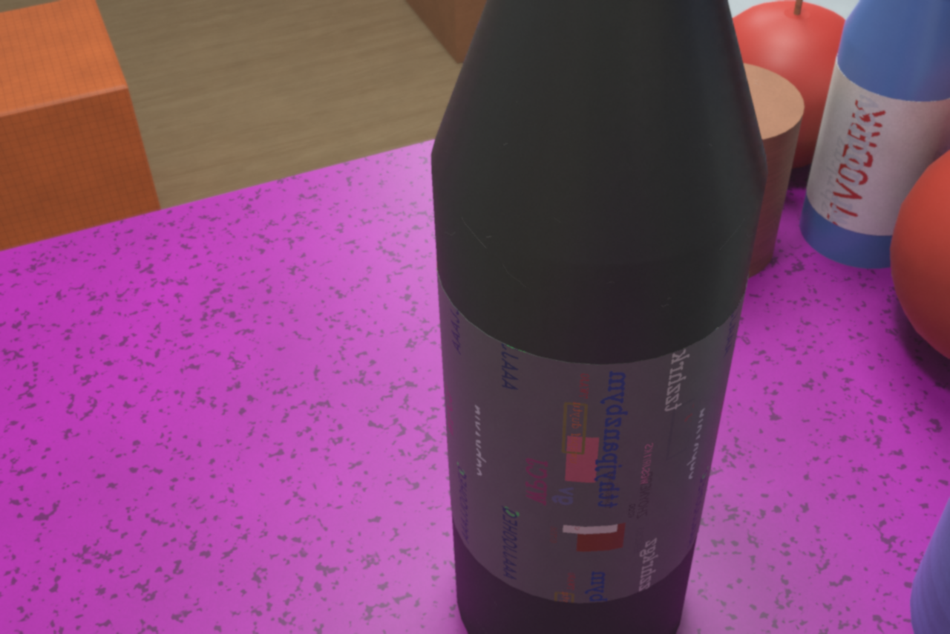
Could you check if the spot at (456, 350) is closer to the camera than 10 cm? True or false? False.
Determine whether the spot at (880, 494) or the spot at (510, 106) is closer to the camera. The spot at (510, 106).
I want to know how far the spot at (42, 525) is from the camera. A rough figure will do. Around 31 cm.
